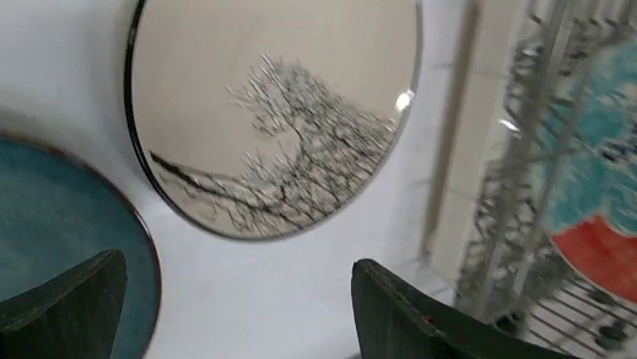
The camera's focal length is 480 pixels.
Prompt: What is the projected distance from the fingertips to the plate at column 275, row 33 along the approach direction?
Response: 19.0 cm

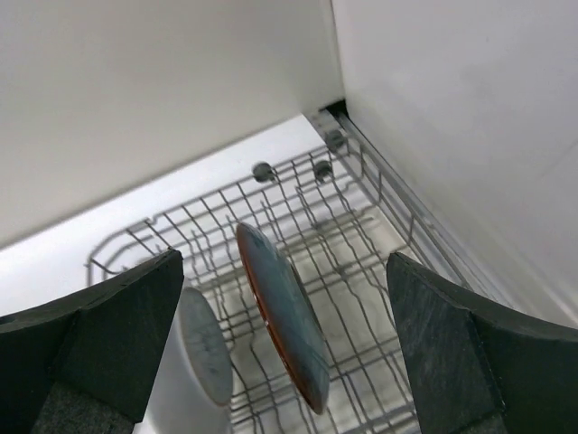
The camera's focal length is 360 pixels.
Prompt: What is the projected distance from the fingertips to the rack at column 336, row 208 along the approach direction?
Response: 29.6 cm

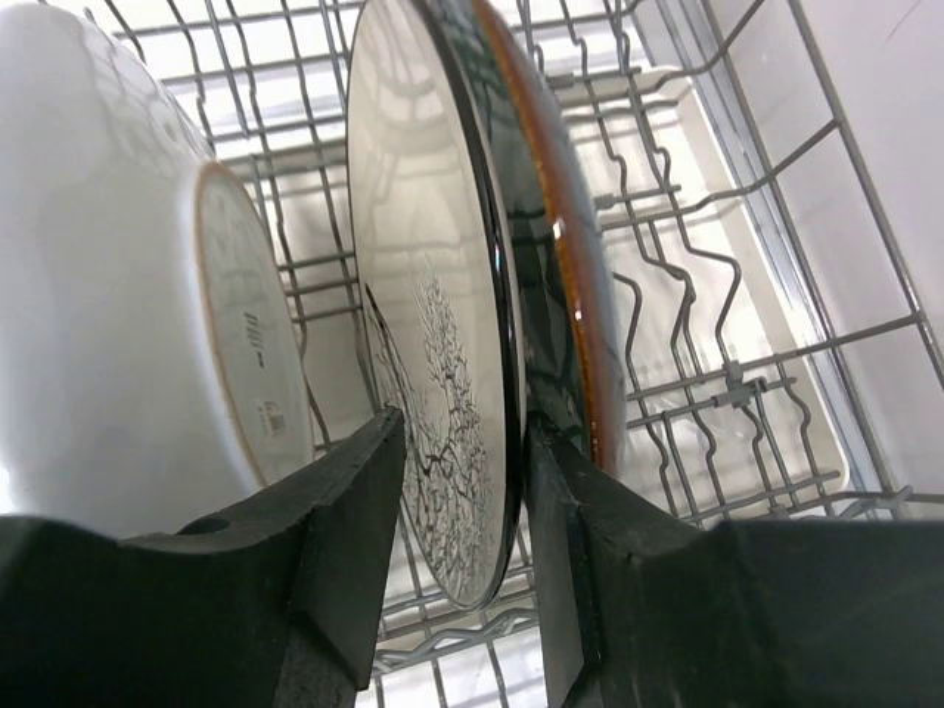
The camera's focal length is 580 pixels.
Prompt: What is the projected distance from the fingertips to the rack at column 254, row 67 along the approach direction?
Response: 26.8 cm

